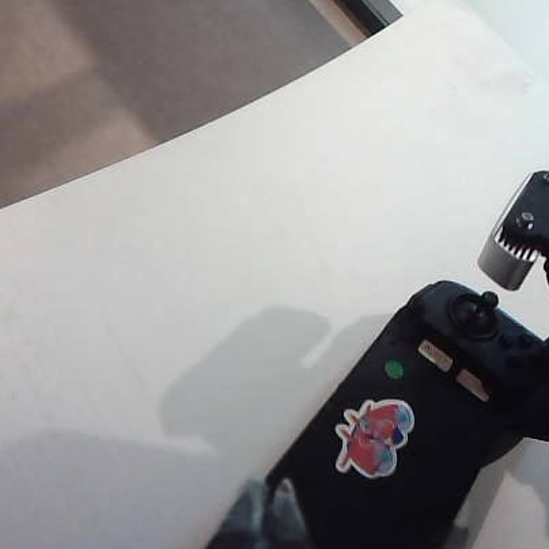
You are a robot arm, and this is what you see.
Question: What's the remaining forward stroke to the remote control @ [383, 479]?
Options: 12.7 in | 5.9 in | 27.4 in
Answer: 5.9 in

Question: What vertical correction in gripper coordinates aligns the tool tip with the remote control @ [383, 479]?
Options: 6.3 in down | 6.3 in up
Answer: 6.3 in down

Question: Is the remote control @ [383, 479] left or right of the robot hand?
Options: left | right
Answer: right

